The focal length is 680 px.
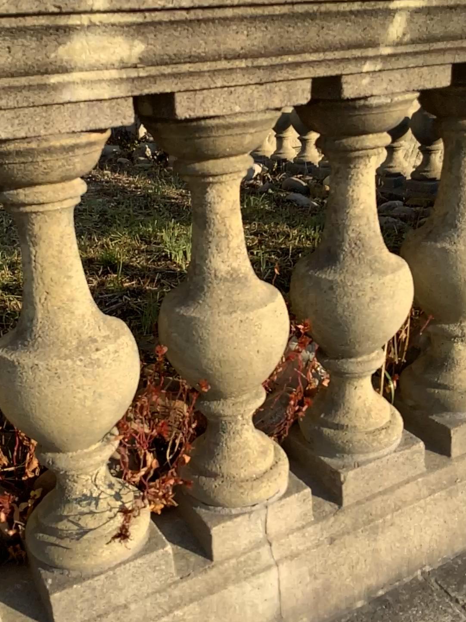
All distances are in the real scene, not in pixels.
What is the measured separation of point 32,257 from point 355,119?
1.70 feet

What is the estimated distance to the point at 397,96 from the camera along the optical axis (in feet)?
3.37

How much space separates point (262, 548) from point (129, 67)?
77 cm

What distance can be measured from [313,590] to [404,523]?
226 millimetres

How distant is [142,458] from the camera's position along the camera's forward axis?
3.71ft

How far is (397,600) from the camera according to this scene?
122 cm

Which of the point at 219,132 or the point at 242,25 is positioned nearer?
the point at 242,25

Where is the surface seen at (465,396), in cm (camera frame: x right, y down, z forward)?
(45, 17, 133)

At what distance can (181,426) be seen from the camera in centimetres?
115

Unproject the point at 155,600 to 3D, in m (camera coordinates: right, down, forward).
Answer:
(-0.12, 0.44, 1.02)

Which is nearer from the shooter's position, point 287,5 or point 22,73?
point 22,73

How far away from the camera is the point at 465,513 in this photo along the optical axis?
1349 millimetres

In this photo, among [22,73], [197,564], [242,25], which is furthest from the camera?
[197,564]

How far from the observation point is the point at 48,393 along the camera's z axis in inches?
34.3

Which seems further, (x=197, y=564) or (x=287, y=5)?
(x=197, y=564)

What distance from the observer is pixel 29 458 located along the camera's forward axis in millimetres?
1111

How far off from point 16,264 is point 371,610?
2.77ft

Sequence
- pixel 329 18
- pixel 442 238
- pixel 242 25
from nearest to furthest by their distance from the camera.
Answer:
pixel 242 25
pixel 329 18
pixel 442 238

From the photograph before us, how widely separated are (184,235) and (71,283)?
131cm

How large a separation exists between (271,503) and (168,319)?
0.36m

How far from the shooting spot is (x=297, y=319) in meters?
1.27

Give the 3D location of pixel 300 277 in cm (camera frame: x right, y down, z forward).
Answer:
(11, -6, 116)

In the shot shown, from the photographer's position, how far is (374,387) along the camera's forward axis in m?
1.35
